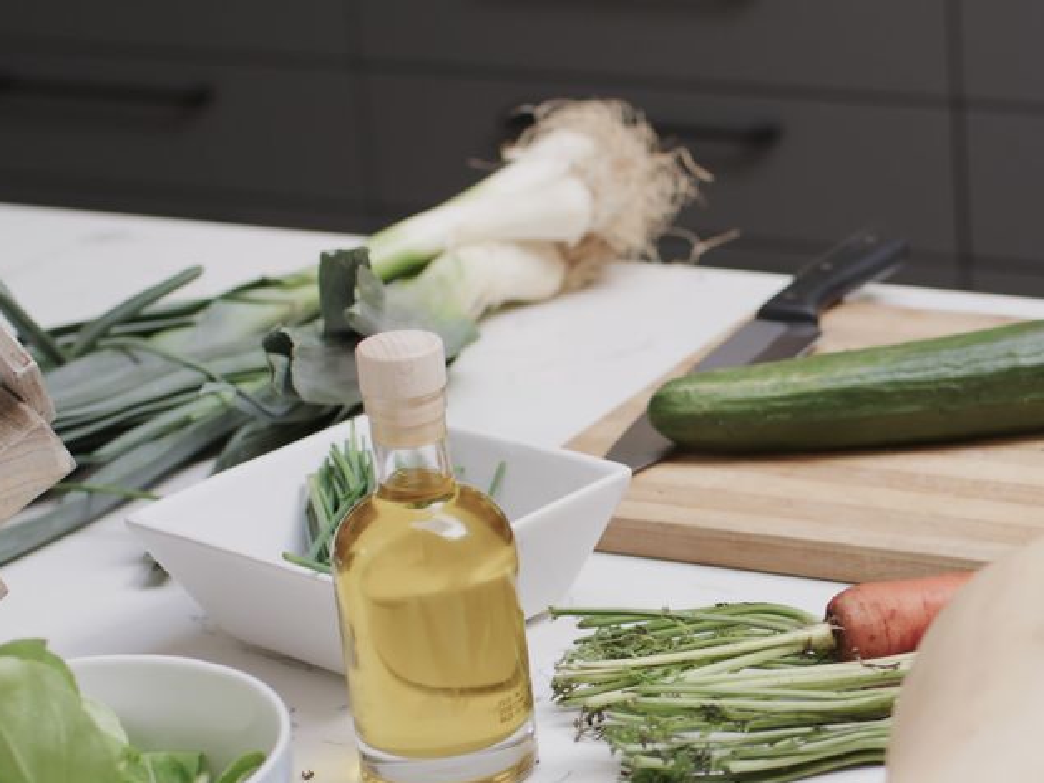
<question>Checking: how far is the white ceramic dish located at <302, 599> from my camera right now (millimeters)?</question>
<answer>1182 mm.</answer>
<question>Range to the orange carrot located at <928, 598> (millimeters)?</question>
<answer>1178 mm.</answer>
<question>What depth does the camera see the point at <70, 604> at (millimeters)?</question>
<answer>1302 mm.</answer>
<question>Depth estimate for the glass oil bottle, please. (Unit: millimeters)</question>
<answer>1088 mm.</answer>
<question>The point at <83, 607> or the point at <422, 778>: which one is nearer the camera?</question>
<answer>The point at <422, 778>.</answer>
